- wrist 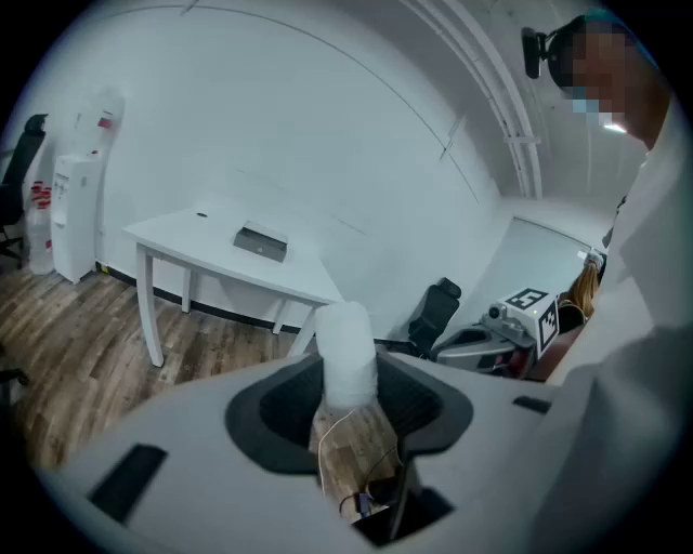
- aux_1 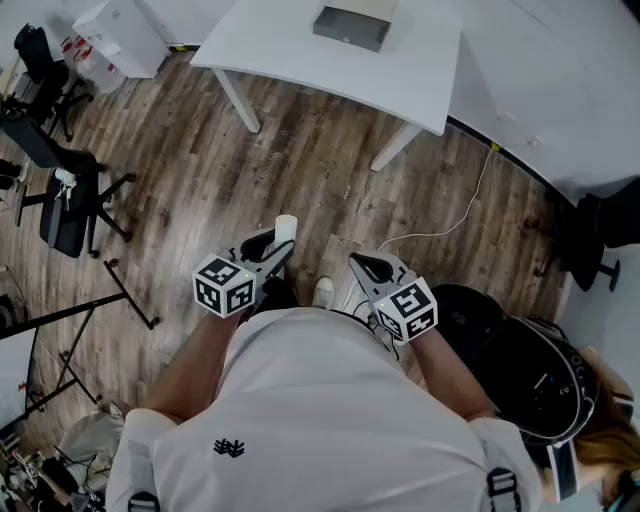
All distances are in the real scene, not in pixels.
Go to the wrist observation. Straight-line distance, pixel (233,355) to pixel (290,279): 692 mm.
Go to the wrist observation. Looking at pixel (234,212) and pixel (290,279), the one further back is pixel (234,212).
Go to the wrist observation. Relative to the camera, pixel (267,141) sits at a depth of 665 mm.
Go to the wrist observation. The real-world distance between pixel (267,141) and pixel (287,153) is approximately 124 mm.
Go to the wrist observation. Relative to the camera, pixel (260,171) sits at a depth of 734 mm.
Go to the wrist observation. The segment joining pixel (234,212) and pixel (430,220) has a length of 1570 mm.
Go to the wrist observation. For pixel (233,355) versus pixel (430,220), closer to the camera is pixel (233,355).
